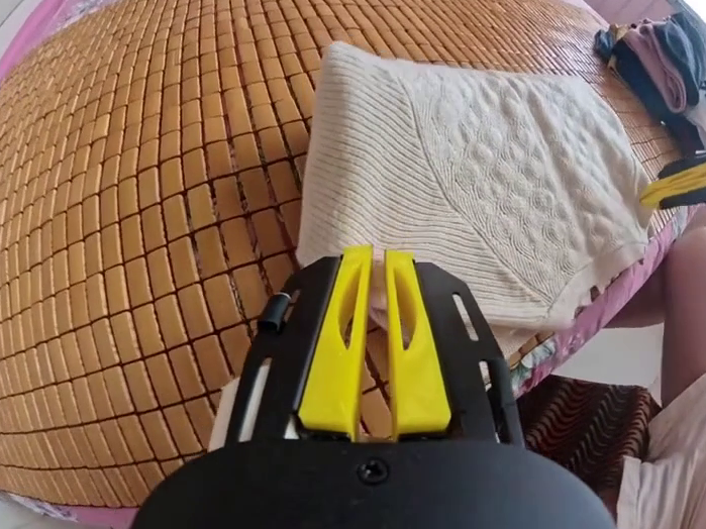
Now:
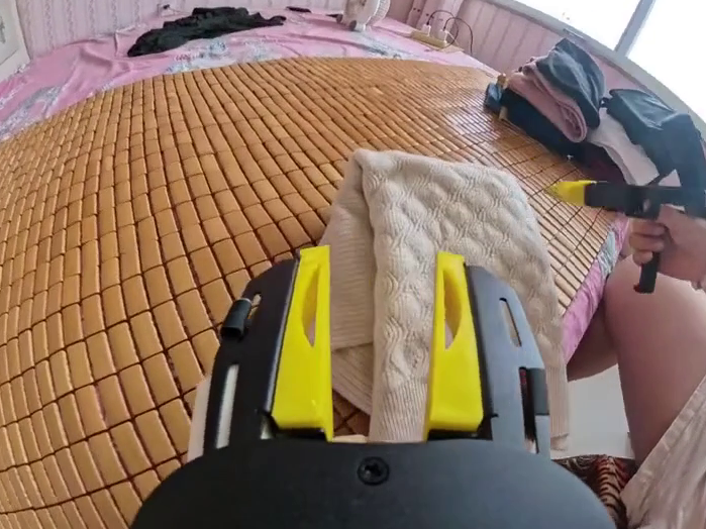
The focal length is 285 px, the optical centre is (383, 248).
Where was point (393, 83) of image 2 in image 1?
[513, 4]
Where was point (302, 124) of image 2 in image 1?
[437, 22]
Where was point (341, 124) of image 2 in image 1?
[473, 31]
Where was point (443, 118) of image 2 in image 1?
[560, 50]
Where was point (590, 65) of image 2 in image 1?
[699, 45]
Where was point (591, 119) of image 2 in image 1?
[691, 96]
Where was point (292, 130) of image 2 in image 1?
[429, 26]
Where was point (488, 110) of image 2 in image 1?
[597, 54]
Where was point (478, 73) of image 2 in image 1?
[587, 16]
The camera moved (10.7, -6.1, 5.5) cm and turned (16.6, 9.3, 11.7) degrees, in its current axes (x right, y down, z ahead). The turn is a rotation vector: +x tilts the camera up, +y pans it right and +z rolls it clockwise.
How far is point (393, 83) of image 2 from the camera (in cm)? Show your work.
In image 1: (513, 4)
Lens distortion: too large to triangulate
Estimated depth: about 80.9 cm
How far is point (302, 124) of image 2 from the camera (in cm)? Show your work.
In image 1: (437, 22)
Lens distortion: too large to triangulate
Estimated depth: about 52.0 cm
